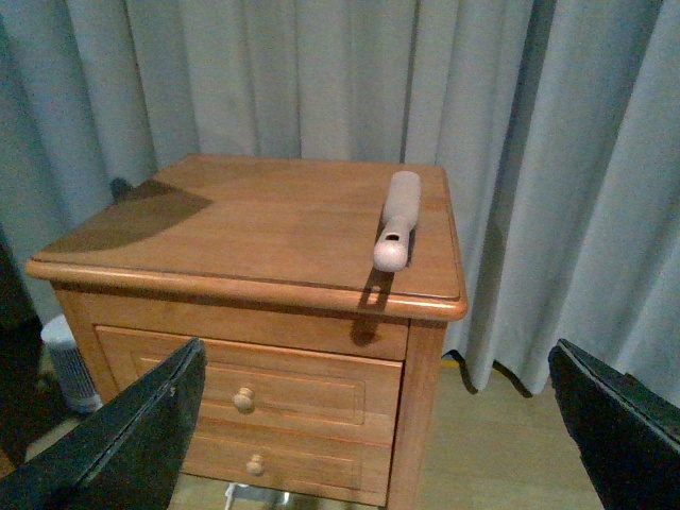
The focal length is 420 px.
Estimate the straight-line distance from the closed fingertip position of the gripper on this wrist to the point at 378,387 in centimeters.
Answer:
40.5

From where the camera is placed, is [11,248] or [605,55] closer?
[605,55]

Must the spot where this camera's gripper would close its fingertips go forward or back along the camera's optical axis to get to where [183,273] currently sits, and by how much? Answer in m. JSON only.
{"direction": "forward", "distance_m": 0.330}

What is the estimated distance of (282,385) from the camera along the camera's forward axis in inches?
20.11

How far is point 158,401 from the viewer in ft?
0.26

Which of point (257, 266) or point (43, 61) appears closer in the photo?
point (257, 266)

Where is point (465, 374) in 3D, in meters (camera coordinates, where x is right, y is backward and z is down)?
(0.303, -1.020, 0.276)

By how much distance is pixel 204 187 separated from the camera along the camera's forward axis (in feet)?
2.01

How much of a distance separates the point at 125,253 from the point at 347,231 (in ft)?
0.81

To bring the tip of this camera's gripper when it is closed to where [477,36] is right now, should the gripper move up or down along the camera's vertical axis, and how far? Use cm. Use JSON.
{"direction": "up", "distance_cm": 35.9}

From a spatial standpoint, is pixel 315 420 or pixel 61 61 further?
pixel 61 61

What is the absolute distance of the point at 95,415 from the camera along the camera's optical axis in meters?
0.07

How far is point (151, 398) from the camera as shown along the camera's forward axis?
3.06 inches

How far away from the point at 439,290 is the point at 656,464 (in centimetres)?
33.5

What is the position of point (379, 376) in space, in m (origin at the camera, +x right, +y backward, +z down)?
(0.044, -0.477, 0.131)

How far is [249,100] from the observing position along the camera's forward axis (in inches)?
29.21

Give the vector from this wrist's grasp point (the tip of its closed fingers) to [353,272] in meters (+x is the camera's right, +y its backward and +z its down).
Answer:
(0.005, -0.324, -0.010)

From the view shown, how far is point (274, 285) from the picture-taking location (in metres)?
0.41

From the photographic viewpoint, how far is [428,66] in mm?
664

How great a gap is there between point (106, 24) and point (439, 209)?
0.61 meters

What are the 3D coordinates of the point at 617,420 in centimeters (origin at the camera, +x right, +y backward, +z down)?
(5.2, -7.9, 3.0)

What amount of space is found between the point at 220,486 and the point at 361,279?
492 millimetres

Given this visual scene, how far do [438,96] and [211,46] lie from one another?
38.0cm

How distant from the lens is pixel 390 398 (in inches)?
19.38

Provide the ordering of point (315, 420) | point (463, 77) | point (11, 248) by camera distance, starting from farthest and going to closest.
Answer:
point (11, 248)
point (463, 77)
point (315, 420)

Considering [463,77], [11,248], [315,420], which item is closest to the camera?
[315,420]

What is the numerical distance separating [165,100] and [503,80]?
59.5cm
